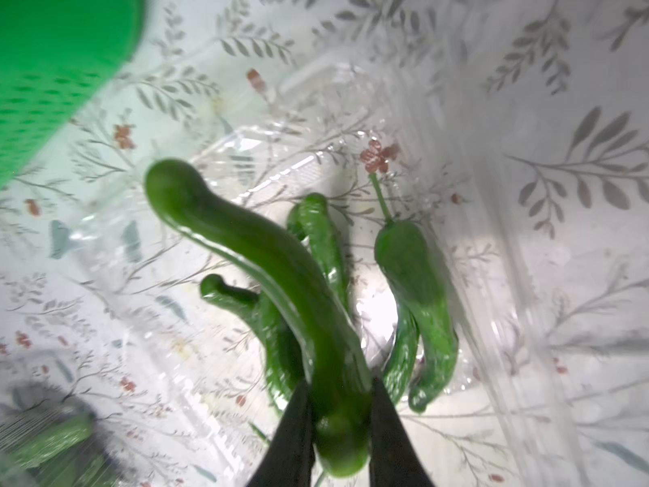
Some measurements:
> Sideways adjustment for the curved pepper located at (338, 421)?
left 0.2 centimetres
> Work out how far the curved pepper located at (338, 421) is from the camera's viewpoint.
7.7 centimetres
